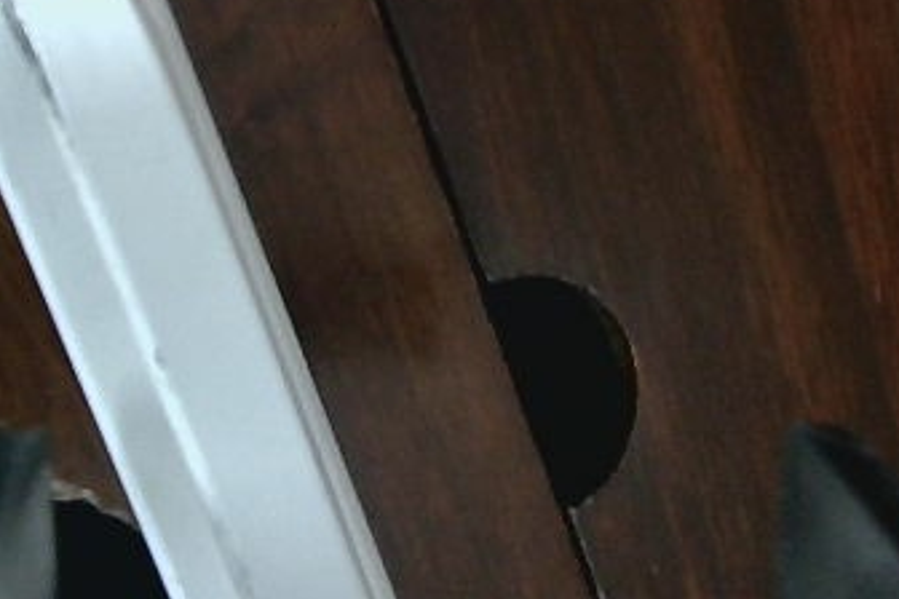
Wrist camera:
The move that takes the tool tip to the handle @ (161, 319), in its own frame, is 29 mm left, 20 mm up and 15 mm back.
